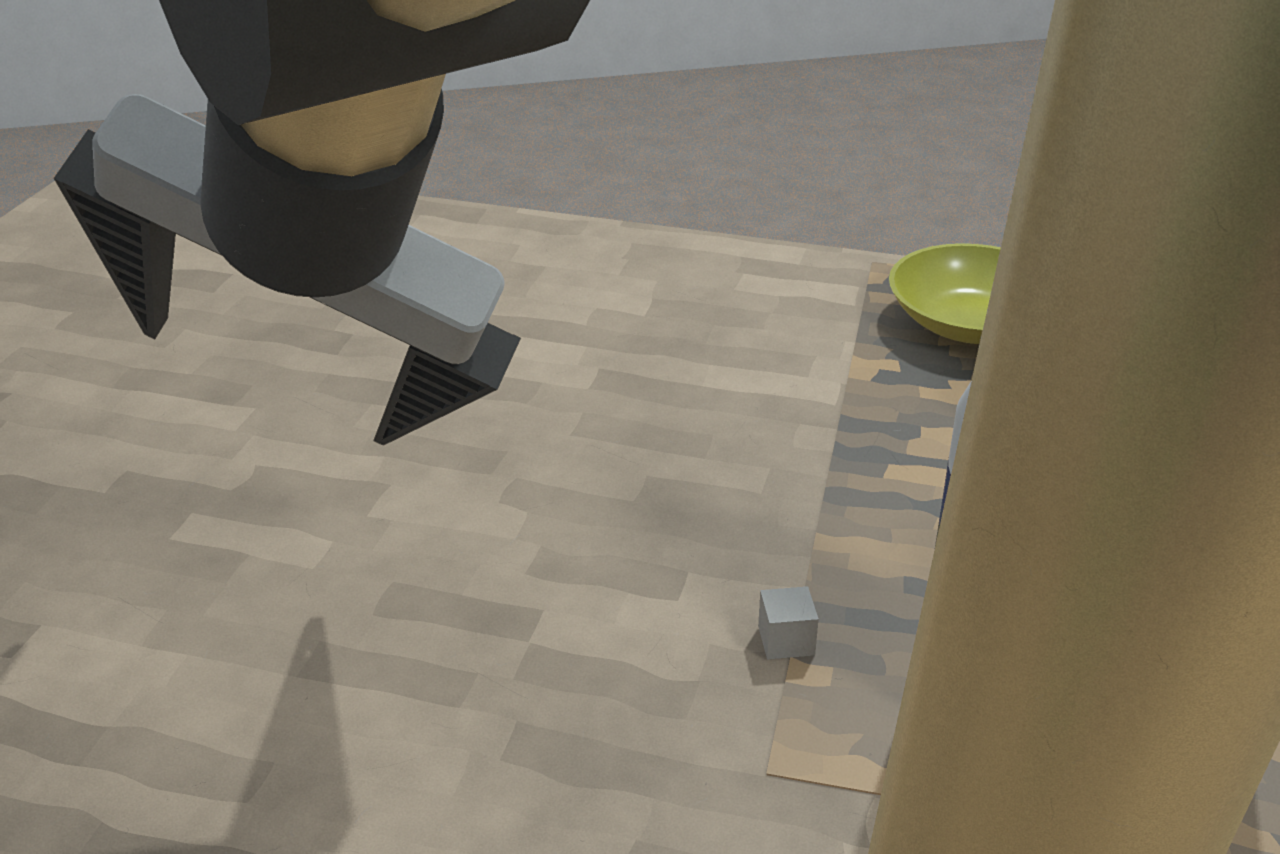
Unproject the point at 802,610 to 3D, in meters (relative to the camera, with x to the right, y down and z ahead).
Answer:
(0.069, 0.078, 0.597)

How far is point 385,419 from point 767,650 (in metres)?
0.19

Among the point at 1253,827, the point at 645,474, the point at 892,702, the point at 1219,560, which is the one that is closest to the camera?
the point at 1219,560

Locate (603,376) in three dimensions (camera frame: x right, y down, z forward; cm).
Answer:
(-2.1, -2.8, 79.0)

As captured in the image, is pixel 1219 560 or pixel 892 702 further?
pixel 892 702

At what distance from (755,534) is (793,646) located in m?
0.09

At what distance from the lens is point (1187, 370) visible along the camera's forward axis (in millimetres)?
178

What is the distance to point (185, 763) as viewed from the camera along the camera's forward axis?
557 mm

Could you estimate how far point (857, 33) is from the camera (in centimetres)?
330.4

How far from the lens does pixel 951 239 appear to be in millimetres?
2550

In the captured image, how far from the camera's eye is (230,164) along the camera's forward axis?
41.9 cm

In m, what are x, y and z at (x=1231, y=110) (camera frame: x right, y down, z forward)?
(0.067, -0.036, 0.159)

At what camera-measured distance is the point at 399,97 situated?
0.38 meters

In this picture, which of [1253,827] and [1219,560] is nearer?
[1219,560]

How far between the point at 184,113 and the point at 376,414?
2534mm

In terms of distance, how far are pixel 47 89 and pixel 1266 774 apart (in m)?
2.96

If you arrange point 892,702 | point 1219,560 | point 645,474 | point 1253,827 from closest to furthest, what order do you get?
point 1219,560 < point 1253,827 < point 892,702 < point 645,474

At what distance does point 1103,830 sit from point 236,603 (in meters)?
0.48

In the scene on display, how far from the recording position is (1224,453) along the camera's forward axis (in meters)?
0.18

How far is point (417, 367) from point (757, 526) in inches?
8.50

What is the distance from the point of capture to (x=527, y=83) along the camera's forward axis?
10.463ft

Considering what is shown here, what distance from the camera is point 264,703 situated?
58.3 centimetres
